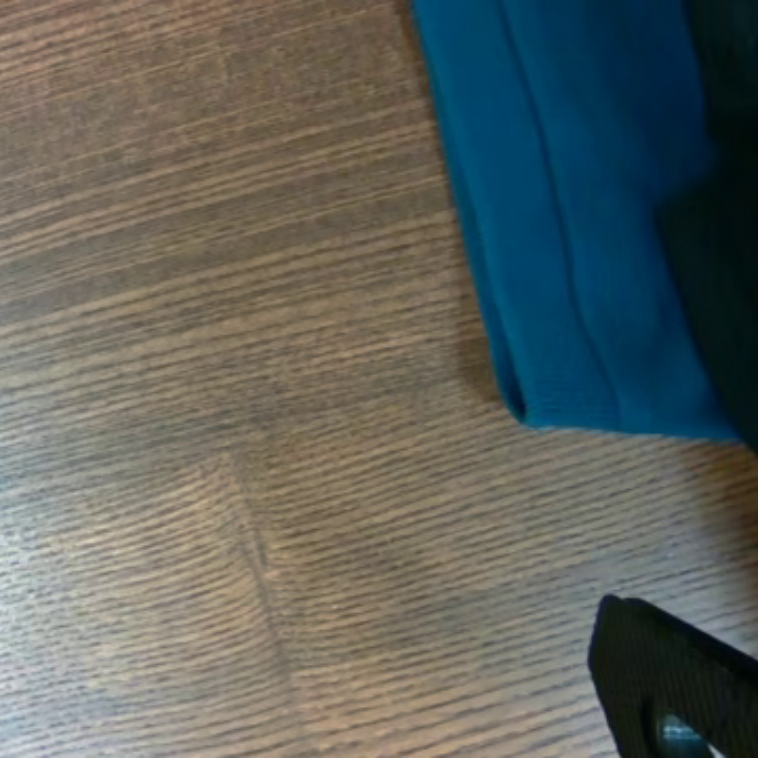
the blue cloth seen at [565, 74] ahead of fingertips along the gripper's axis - 10.1 cm
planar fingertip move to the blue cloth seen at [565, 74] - 6.5 cm right / 7.0 cm up
